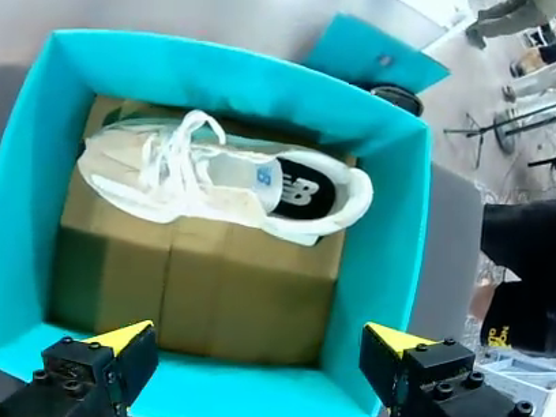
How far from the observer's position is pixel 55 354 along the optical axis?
2.26 inches

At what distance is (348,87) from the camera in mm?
231

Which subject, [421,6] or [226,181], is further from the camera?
[421,6]

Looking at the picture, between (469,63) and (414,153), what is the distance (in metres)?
2.27

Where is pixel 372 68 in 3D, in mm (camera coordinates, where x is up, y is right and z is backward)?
(459, 315, -825)

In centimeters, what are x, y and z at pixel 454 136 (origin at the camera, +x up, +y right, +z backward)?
(45.6, 110.4, -150.7)

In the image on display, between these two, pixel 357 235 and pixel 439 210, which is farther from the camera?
pixel 439 210

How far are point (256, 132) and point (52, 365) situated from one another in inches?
12.51

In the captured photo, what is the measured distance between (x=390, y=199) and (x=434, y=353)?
23.9 centimetres

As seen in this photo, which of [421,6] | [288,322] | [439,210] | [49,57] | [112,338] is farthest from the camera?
[421,6]

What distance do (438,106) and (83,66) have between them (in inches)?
70.68

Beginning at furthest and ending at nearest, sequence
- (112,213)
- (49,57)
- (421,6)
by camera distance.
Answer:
(421,6) → (112,213) → (49,57)

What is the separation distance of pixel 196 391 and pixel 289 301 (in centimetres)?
15.6

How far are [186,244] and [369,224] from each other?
21.1 cm

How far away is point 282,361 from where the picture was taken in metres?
0.32

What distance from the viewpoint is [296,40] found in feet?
2.47

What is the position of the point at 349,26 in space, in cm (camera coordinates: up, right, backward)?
(50.4, 20.4, -66.0)

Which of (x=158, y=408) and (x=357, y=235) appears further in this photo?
(x=357, y=235)

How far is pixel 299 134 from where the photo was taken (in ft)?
1.11

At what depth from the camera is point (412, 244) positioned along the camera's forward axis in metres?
0.24

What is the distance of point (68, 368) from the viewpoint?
2.21 inches

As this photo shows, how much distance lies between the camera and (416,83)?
2.772ft

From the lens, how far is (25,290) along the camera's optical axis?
0.638 feet
